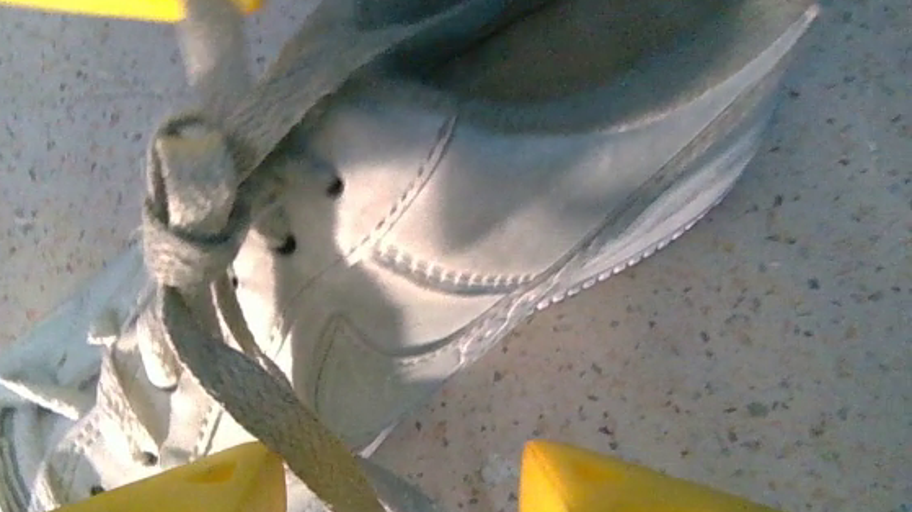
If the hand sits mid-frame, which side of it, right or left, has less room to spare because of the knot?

left

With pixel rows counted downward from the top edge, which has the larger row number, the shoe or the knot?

the knot

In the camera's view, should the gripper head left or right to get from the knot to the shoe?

right

